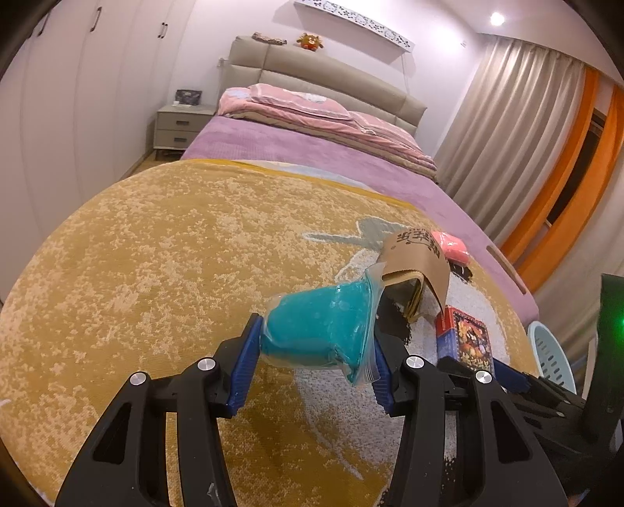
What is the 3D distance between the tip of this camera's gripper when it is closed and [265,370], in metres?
0.040

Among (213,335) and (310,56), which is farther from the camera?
(310,56)

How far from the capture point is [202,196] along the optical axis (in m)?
0.213

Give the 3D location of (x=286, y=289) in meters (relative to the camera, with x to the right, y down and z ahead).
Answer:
(-0.019, 0.023, 0.173)

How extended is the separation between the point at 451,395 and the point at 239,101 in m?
1.564

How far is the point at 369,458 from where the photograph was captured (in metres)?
0.100

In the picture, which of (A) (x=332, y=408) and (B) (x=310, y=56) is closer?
(A) (x=332, y=408)

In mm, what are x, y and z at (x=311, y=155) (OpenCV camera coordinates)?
(-6, -480, 1041)

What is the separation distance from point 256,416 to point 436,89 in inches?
117.35

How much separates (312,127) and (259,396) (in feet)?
4.989

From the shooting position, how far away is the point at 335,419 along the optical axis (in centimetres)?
11.6

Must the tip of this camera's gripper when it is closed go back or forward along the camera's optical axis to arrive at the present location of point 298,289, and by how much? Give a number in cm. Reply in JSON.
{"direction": "forward", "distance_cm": 4.6}

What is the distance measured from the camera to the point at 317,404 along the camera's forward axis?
0.120 metres

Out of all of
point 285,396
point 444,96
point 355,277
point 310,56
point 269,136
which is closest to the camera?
point 285,396

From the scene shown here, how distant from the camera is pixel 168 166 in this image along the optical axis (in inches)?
8.97

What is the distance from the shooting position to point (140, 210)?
0.171m

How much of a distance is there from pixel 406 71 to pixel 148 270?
2720mm

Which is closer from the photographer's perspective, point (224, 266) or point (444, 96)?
point (224, 266)

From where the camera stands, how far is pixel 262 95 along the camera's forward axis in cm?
119.7

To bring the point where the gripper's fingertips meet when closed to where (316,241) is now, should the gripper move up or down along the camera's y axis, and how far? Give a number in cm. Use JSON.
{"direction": "up", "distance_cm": 5.1}

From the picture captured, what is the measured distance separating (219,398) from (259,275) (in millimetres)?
115

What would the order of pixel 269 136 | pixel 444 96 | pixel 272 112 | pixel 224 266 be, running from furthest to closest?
pixel 444 96 > pixel 272 112 > pixel 269 136 > pixel 224 266

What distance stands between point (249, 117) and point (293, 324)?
144.9 cm

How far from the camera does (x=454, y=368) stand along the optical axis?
0.132 m

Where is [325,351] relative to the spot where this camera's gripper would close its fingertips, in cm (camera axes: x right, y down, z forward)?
(0.6, 0.2, -3.9)

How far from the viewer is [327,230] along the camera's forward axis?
241 mm

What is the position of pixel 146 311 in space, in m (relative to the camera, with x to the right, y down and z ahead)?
(-0.102, 0.032, 0.120)
